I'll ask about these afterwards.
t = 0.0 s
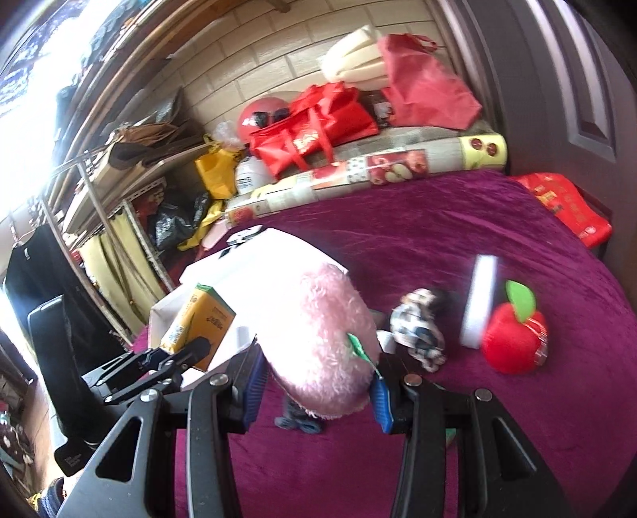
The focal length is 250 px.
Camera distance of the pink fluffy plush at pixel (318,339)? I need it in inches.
3.3 in
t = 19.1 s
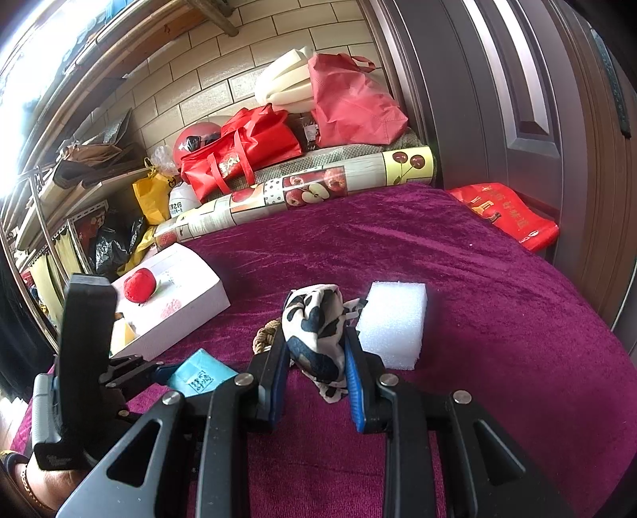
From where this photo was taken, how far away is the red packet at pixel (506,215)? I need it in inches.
18.8 in
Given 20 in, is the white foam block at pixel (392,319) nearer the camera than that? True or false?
true
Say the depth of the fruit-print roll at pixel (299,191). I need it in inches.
23.8 in
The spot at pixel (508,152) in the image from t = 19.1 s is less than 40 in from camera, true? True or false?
true
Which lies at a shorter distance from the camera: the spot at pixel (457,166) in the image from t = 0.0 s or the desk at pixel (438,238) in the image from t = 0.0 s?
the desk at pixel (438,238) in the image from t = 0.0 s
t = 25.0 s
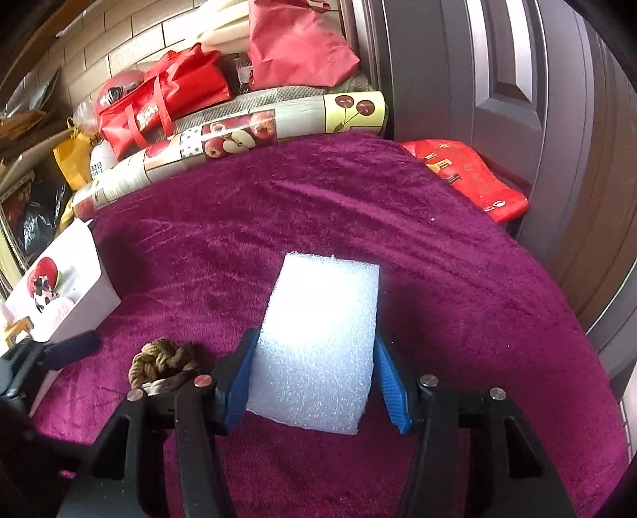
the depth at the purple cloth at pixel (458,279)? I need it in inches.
6.3 in
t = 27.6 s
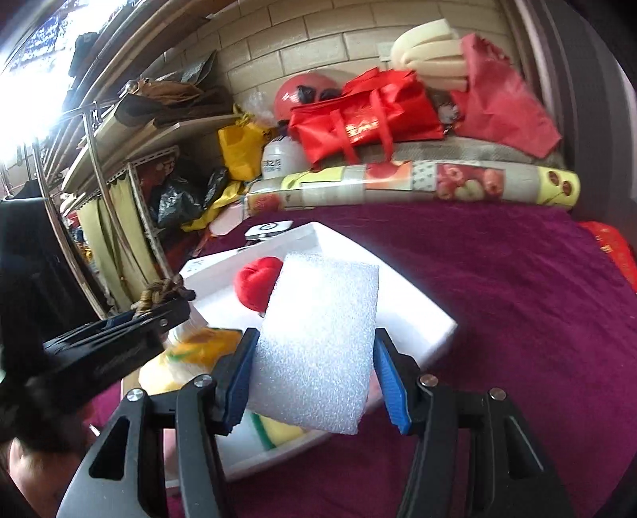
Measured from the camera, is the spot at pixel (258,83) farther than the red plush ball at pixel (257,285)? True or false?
true
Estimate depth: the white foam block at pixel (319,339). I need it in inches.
4.3 in
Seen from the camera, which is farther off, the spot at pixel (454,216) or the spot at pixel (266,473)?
the spot at pixel (454,216)
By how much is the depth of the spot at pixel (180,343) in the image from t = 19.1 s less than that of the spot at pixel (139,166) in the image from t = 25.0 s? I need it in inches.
6.6 in
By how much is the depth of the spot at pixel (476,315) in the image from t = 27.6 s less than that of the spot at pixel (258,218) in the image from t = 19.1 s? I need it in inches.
16.5 in
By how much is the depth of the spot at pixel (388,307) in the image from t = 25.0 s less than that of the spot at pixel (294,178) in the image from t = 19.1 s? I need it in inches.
17.7 in
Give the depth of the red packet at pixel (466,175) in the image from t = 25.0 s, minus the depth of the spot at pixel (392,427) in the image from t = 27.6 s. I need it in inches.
11.7 in
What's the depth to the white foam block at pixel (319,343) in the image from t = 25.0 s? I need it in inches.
4.2 in
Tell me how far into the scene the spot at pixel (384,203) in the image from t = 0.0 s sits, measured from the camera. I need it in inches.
20.7 in
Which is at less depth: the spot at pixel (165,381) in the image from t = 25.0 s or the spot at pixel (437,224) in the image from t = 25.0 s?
the spot at pixel (165,381) in the image from t = 25.0 s
